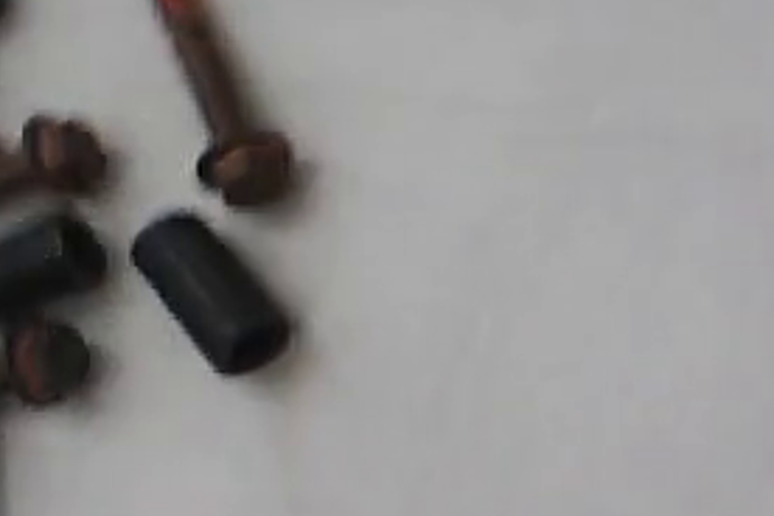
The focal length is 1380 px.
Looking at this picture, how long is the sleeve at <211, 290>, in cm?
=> Around 3.7cm.
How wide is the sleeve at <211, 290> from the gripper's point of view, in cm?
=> Around 1.8cm.
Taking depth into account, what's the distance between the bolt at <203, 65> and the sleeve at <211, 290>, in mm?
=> Around 52mm.
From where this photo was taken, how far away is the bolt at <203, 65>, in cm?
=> Around 28.9cm.
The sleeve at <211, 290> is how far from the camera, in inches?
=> Around 10.6in.
